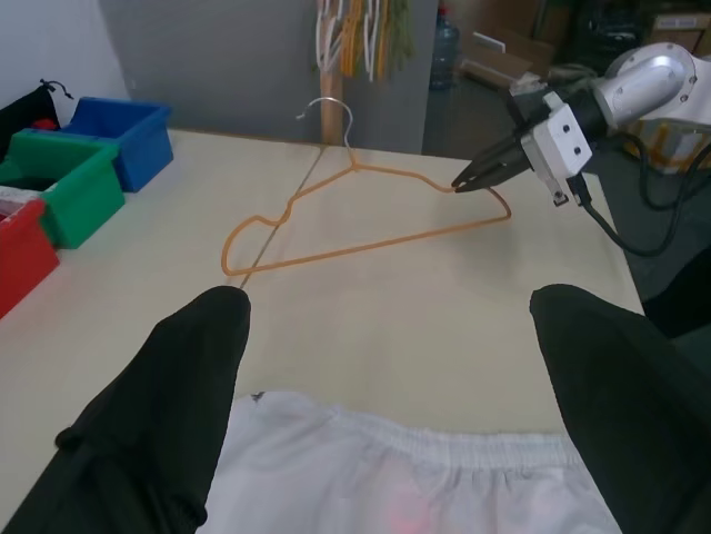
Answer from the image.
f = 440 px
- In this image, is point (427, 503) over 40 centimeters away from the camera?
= no
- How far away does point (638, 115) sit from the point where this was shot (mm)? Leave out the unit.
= 350
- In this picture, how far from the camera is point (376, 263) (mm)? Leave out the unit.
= 455
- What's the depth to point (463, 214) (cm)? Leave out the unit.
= 51.3
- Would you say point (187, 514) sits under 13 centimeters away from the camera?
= yes
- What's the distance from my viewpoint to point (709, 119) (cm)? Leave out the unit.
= 34.8
